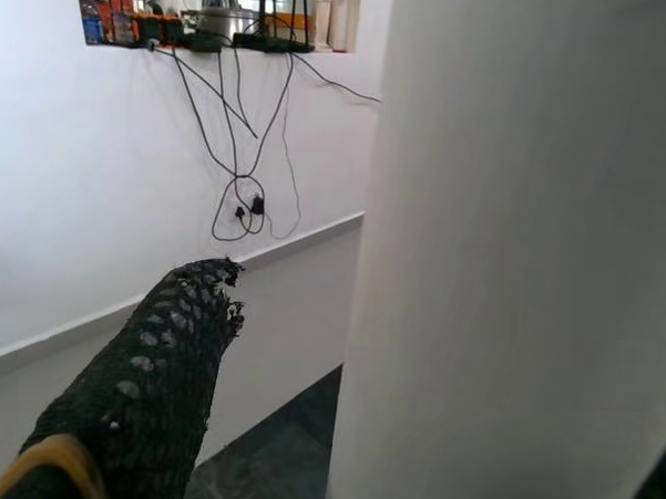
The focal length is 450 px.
Prompt: Estimate the camera's range to the spot at pixel (11, 470). Answer in cm.
Response: 5.8 cm.

Prompt: Quick check: how far is the spot at pixel (221, 480) from the spot at pixel (207, 488), in cm?
Response: 0.8 cm.

Prompt: Quick one: how much further out is the spot at pixel (221, 480) than the spot at pixel (154, 420), in cm?
Response: 20.5 cm.

Prompt: Of the spot at pixel (188, 347) and the spot at pixel (207, 488), which has the smaller depth?
Response: The spot at pixel (188, 347).

Prompt: How far away does the spot at pixel (106, 445) sit from the point where this was shot, in cm?
Response: 6.2 cm.

Prompt: I'm wondering how far the spot at pixel (212, 324) is from the spot at pixel (188, 347). Answer in cm.
Response: 0.8 cm.

Prompt: Is the spot at pixel (212, 324) less than 20 cm away from where the picture was taken? Return a boolean.
Response: True

Prompt: I need the actual distance from the spot at pixel (154, 420) to the spot at pixel (11, 470), not the on-screen one. Answer in cm.
Response: 1.7 cm.

